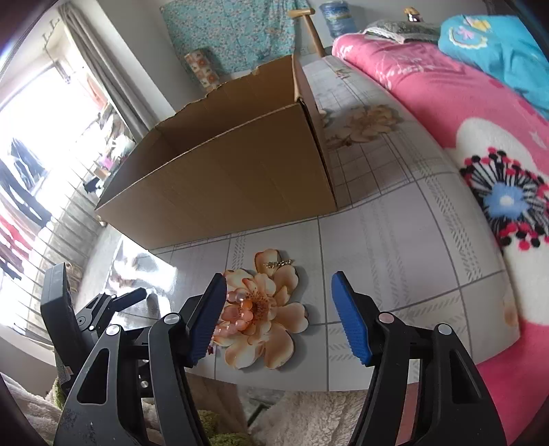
Is the spot at (252, 223) less than 0.32 m out from the lens?

yes

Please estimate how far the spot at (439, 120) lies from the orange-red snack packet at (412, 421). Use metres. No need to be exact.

not in the image

How far is the spot at (179, 230) away from the spot at (134, 82) (metres)? No need to be exact.

1.89 m

Point to an open-topped cardboard box.

(223, 165)

Find a pink flowered blanket. Give the pixel, then the depth in metres.

(429, 103), 0.19 m

